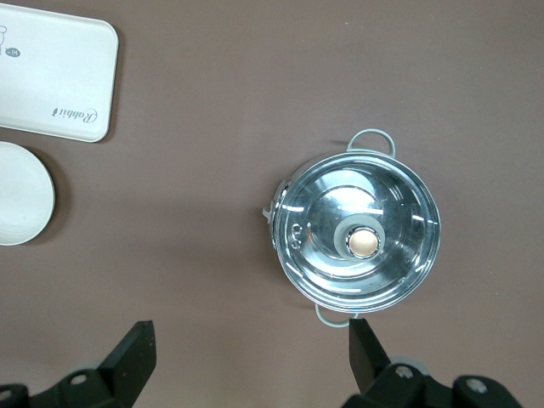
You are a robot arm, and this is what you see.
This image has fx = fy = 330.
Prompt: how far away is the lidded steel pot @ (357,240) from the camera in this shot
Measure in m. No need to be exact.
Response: Approximately 0.44 meters

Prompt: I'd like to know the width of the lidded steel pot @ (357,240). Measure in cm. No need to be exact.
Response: Approximately 24 centimeters

